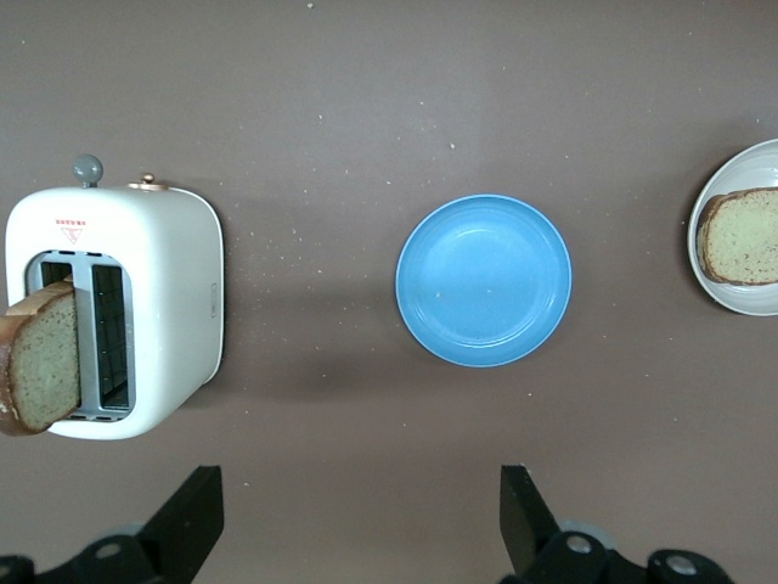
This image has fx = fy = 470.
Q1. Sweeping a ruler's edge bottom-to-top across the picture, which object does it meet first, the tan bread slice seen at (39, 335) or the toaster seen at (139, 246)?
A: the tan bread slice
B: the toaster
A1. A

Q2. If a hand at the photo's centre retreats from the toaster seen at (139, 246), does it go right or left?
A: right
B: left
A2. A

Q3. Is the right half of the image free of the toaster seen at (139, 246)?
A: no
B: yes
A3. B

